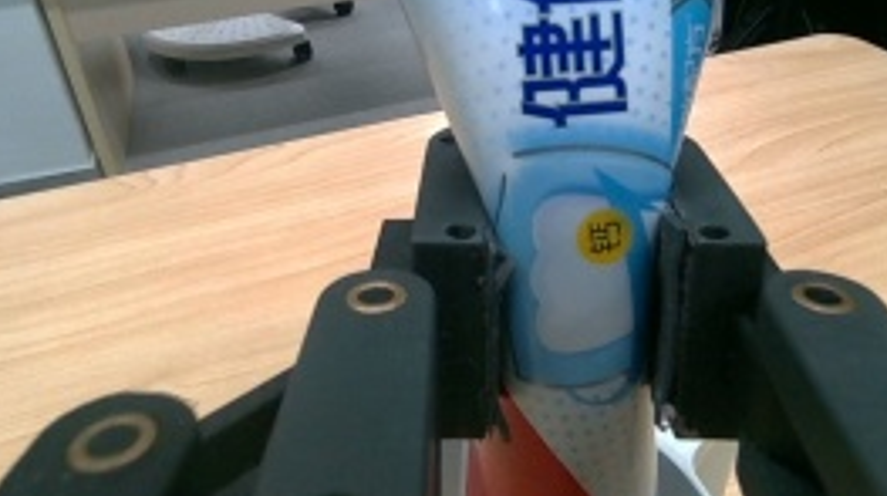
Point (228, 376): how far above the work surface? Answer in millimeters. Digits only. 0
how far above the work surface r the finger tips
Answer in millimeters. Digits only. 154
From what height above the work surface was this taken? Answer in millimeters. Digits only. 217
